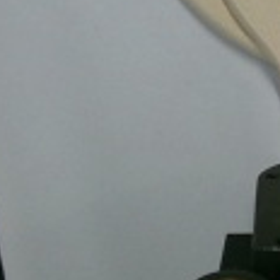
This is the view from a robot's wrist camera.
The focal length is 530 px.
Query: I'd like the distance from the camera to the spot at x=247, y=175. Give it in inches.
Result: approximately 3.9 in
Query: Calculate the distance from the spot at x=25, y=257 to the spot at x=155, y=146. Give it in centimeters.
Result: approximately 4.3 cm
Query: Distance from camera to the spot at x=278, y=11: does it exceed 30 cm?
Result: no
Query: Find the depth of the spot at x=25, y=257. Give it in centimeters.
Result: approximately 12.8 cm
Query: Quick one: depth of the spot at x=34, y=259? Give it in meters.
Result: approximately 0.127 m
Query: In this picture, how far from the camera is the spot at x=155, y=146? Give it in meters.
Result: approximately 0.108 m
